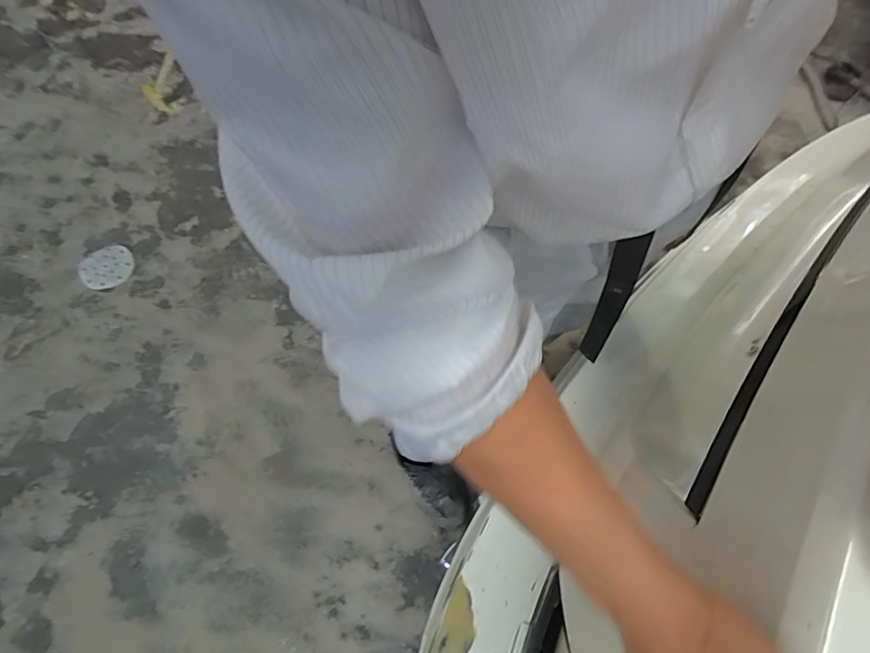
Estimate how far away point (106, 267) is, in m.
1.380
